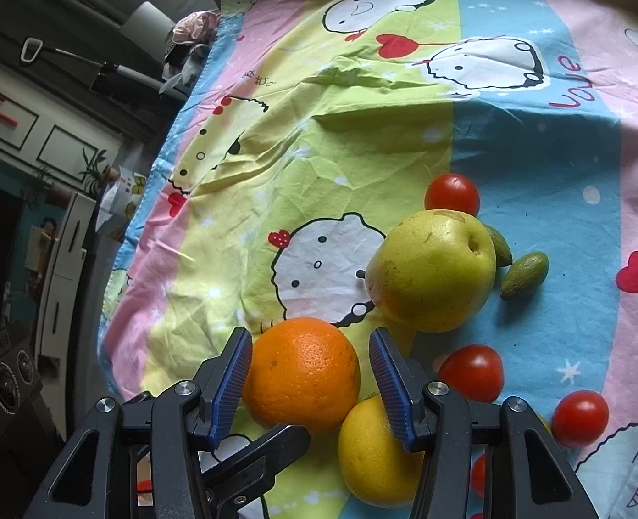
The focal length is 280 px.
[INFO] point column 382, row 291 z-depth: 0.115 m
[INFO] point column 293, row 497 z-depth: 0.115 m
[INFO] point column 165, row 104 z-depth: 1.010 m
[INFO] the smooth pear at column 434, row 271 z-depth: 0.097 m
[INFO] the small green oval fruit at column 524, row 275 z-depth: 0.107 m
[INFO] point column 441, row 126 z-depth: 0.145 m
